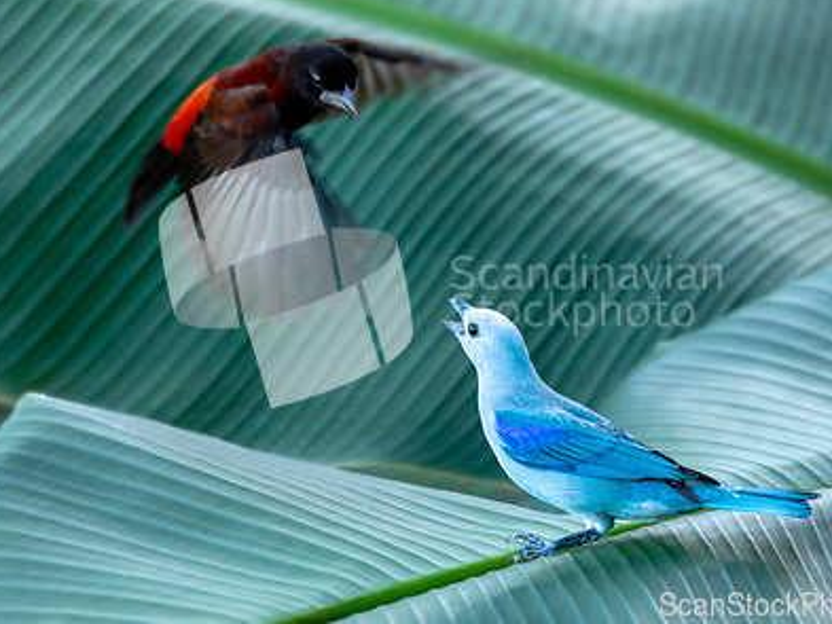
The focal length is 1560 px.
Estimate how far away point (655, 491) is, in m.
0.568
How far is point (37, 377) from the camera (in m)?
0.970
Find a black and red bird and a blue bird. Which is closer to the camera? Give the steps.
Black and red bird: pixel (269, 111), depth ≈ 70.0 cm
Blue bird: pixel (585, 447), depth ≈ 57.7 cm
Depths: 57.7 < 70.0
Closer: blue bird
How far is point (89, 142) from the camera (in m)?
1.000
